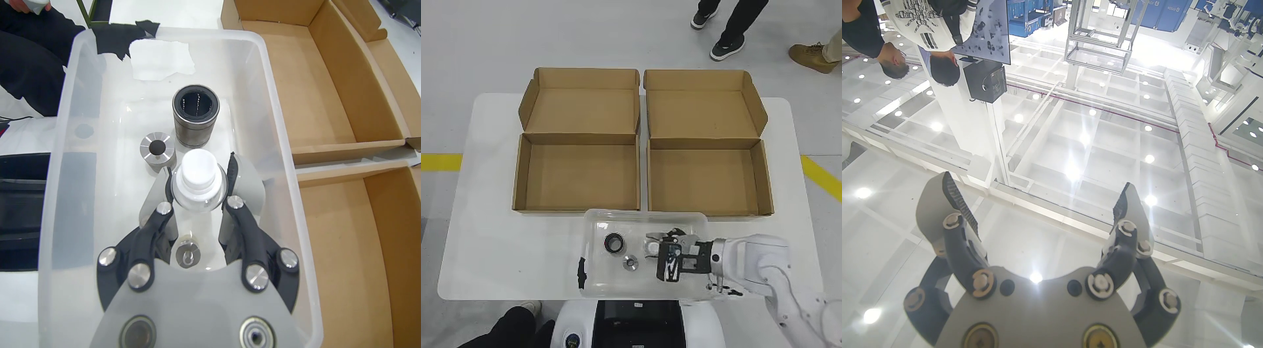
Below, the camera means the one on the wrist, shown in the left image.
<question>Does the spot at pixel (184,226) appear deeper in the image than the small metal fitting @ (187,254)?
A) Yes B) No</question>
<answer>A</answer>
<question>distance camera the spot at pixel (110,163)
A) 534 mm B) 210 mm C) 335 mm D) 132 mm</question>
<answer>B</answer>
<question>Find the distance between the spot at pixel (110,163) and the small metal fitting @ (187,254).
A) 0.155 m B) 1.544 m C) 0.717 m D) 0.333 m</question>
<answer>A</answer>
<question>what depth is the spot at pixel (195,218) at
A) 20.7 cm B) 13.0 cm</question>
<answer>A</answer>
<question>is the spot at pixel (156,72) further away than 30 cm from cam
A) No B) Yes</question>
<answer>A</answer>
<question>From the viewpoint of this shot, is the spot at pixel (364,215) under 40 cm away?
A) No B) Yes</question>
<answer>B</answer>
